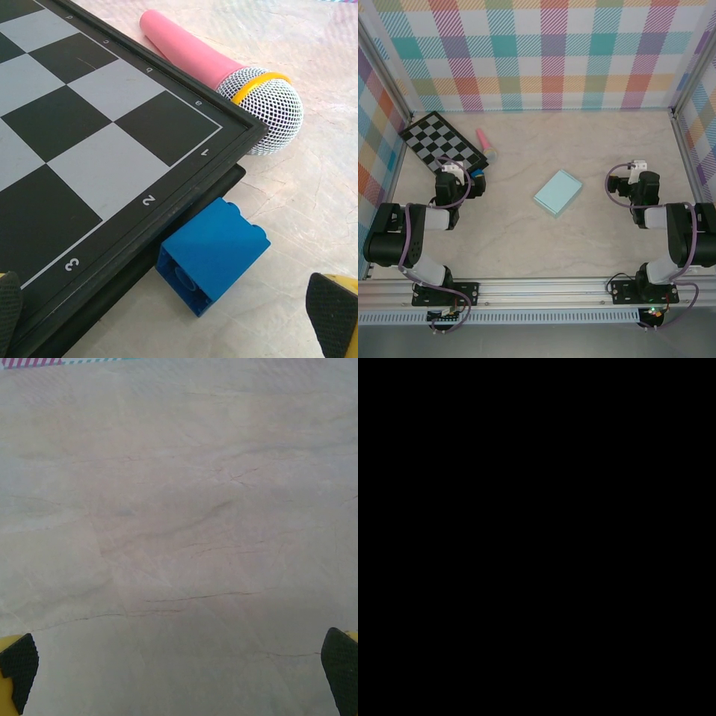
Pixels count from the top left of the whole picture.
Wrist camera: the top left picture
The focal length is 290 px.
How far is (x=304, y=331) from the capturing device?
0.464 ft

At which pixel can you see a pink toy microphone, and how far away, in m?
(225, 78), 0.187 m

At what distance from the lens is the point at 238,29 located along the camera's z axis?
307 mm

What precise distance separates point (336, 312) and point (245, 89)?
0.408 ft

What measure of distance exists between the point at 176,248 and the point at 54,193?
0.183 feet

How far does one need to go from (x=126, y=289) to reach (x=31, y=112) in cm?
10.0

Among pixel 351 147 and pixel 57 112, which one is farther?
pixel 351 147

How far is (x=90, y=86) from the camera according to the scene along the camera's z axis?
0.529ft

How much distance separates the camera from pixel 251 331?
0.452 feet

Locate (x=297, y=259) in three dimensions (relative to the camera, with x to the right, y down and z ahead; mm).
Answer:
(64, 44, 163)

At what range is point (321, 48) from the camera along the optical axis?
0.305m

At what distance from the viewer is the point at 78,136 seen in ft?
0.456

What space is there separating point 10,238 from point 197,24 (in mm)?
280

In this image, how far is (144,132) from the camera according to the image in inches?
5.76

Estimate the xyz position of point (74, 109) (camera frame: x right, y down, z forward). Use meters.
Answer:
(-0.055, -0.036, 0.149)

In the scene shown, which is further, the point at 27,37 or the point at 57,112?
the point at 27,37

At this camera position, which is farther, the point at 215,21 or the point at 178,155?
the point at 215,21

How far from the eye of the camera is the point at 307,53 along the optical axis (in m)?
0.295

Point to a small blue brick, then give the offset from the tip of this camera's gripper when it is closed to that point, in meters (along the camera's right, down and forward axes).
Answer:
(214, 253), offset (0.020, -0.004, 0.031)
